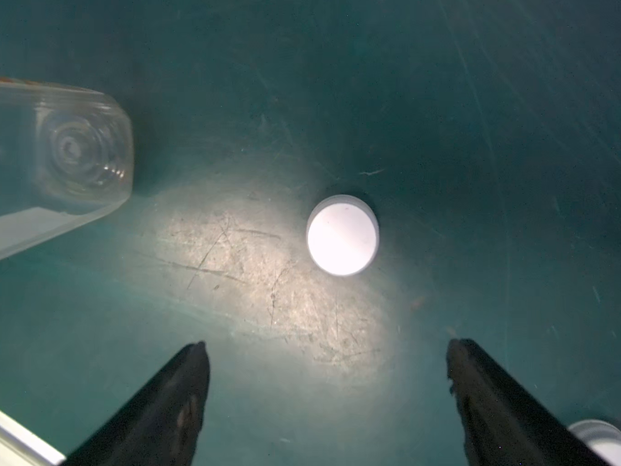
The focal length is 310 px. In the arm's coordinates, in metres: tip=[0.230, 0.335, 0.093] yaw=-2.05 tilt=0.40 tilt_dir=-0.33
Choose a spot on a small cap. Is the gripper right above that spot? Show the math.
Small cap: pixel (342, 225)
Going straight down, the gripper lands at: (334, 272)
Offset right in the picture ≈ 0.004 m
Offset up in the picture ≈ 0.028 m
Picture right, in the arm's axes = (cos(yaw), sin(yaw)) = (cos(-2.05), sin(-2.05)) = (-0.461, -0.887)
Picture up, in the arm's axes = (-sin(yaw), cos(yaw)) = (0.887, -0.461)
Move = offset right * picture right + offset up * picture up = 0.004 * (-0.461, -0.887) + 0.028 * (0.887, -0.461) = (0.023, -0.016) m
Target = tip + move = (0.230, 0.335) + (0.023, -0.016) = (0.253, 0.319) m
Distance to move = sqrt(0.023^2 + (-0.016)^2) = 0.028 m
Lined up (within 0.02 m)? 0.028 >= 0.02, so no
